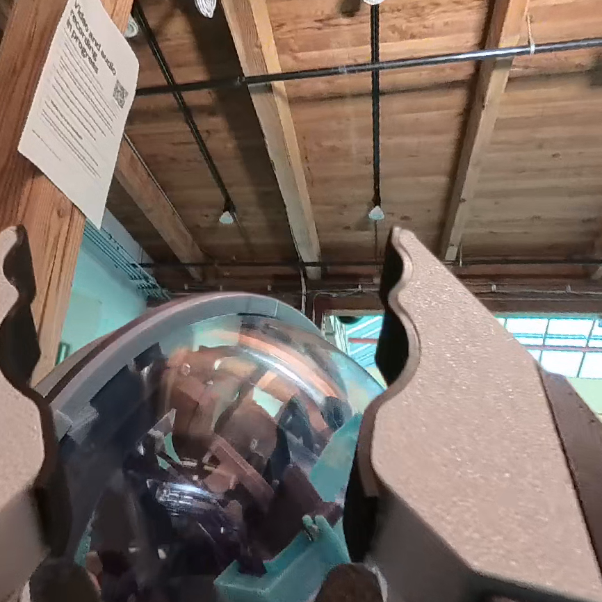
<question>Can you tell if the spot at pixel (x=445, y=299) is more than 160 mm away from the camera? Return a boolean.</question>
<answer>false</answer>
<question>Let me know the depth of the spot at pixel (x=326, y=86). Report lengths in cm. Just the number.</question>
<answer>355.2</answer>
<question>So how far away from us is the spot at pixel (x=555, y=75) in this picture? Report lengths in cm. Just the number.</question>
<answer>343.9</answer>
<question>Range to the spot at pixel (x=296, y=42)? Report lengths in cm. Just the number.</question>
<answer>318.1</answer>
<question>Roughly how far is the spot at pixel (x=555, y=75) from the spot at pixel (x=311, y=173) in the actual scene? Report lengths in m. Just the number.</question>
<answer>1.741</answer>
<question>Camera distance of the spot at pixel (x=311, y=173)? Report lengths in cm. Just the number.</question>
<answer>448.6</answer>
